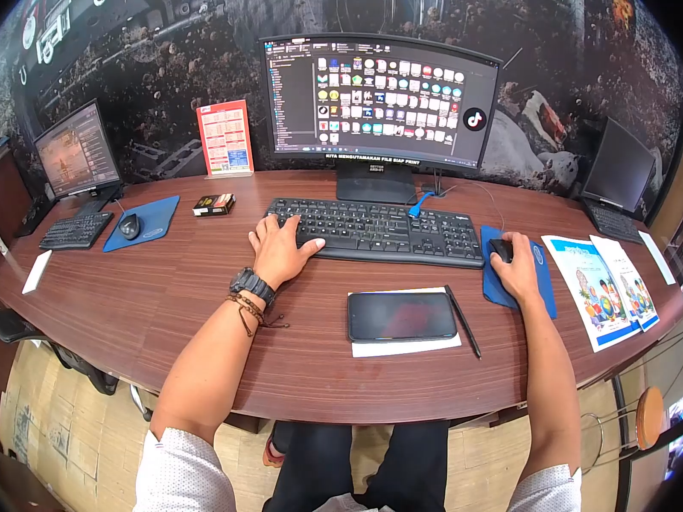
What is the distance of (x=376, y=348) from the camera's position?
345 mm

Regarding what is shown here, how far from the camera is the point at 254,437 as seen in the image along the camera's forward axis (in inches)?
32.29

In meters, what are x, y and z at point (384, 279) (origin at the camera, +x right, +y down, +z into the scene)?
(0.071, 0.038, 0.433)

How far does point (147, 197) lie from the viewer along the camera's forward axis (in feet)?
2.027

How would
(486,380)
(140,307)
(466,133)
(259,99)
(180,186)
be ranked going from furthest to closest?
(180,186) → (259,99) → (466,133) → (140,307) → (486,380)

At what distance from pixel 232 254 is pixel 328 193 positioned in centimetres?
26.3

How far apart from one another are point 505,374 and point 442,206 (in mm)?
396

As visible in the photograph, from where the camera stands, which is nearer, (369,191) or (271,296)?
(271,296)

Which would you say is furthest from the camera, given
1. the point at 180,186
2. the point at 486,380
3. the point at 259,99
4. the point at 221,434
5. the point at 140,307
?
the point at 221,434

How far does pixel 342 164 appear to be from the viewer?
0.695 meters

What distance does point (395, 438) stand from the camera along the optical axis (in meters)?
0.507

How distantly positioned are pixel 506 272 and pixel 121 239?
2.734ft

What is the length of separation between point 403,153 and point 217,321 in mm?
500

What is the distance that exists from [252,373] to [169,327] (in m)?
0.171

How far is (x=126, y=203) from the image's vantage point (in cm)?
60.3

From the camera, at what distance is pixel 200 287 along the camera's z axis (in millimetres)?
411

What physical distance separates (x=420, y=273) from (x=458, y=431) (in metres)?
0.899

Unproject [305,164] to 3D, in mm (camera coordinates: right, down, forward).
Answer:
(-100, -261, 711)

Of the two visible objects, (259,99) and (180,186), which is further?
(180,186)

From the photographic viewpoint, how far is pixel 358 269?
0.442 metres

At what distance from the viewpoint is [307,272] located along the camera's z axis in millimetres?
445

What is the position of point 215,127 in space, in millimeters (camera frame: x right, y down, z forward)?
(-344, -357, 599)

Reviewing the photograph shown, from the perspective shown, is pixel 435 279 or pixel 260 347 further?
pixel 435 279
